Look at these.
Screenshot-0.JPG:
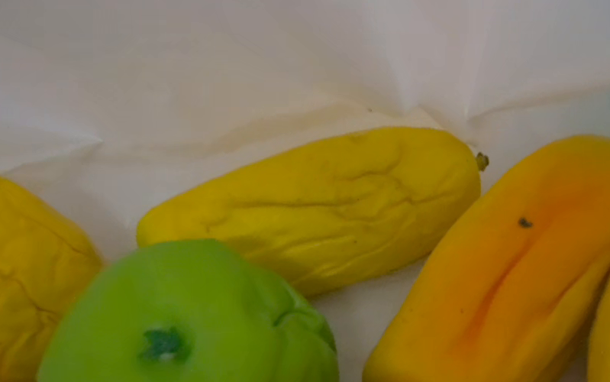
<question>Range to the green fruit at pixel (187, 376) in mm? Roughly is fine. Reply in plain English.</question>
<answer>The green fruit at pixel (187, 376) sits about 113 mm away.</answer>
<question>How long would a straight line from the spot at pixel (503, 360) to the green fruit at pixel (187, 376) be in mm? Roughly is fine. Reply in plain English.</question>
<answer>roughly 75 mm</answer>
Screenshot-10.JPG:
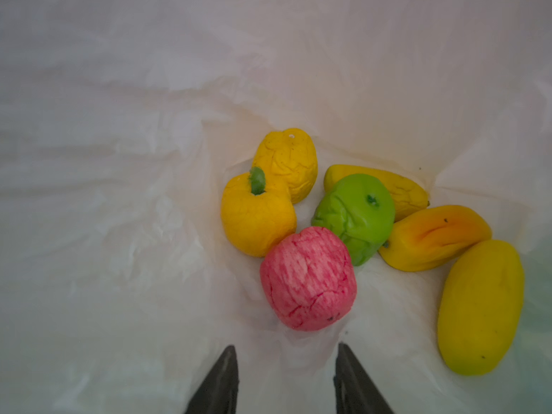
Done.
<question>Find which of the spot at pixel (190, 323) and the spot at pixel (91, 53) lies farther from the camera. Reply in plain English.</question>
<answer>That would be the spot at pixel (91, 53).</answer>
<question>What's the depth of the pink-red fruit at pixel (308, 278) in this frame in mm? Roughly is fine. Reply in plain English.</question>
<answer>Somewhere near 141 mm.</answer>
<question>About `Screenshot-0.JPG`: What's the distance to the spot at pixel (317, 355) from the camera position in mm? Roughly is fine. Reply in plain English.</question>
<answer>Approximately 126 mm.</answer>
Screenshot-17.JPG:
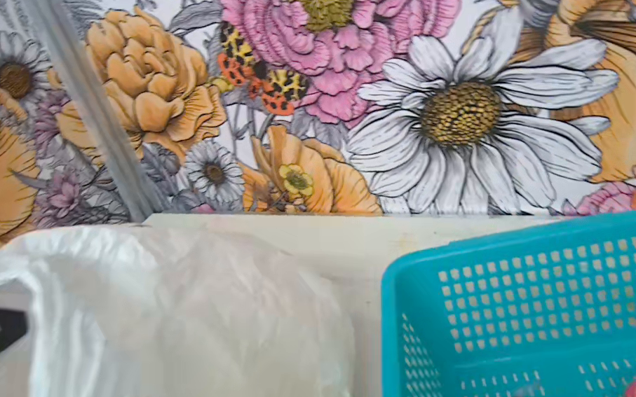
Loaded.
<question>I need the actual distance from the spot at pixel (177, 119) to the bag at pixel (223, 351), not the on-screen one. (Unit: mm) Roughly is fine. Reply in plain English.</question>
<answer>Approximately 567 mm.</answer>
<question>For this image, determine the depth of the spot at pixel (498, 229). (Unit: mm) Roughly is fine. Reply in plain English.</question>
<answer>Approximately 585 mm.</answer>
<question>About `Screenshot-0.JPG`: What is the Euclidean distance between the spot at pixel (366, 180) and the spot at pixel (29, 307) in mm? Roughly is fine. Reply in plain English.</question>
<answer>Somewhere around 103 mm.</answer>
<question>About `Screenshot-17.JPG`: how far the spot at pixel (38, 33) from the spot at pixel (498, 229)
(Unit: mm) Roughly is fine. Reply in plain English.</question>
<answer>Straight line: 768 mm.</answer>
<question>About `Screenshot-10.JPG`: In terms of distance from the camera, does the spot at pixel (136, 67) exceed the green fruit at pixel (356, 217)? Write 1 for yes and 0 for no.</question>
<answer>1</answer>
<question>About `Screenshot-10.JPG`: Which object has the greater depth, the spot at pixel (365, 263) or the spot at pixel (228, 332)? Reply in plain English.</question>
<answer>The spot at pixel (365, 263) is further away.</answer>
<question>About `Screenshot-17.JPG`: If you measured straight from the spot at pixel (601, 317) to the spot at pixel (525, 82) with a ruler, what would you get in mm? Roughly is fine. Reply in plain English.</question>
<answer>About 246 mm, straight-line.</answer>
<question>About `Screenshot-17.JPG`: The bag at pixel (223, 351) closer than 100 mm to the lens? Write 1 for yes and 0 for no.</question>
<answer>0</answer>
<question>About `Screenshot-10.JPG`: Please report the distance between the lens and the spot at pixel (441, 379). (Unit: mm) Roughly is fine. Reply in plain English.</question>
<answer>170 mm from the camera.</answer>
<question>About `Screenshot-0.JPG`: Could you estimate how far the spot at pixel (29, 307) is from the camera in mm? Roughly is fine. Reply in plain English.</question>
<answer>Depth: 164 mm.</answer>
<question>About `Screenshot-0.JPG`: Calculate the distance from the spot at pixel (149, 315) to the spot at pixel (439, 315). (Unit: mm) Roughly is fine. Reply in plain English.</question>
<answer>About 70 mm apart.</answer>
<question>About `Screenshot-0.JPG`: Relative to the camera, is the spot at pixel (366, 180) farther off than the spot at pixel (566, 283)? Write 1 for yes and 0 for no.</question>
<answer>1</answer>
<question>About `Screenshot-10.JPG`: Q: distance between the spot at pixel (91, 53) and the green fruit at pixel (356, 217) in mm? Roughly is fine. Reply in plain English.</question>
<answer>About 389 mm.</answer>
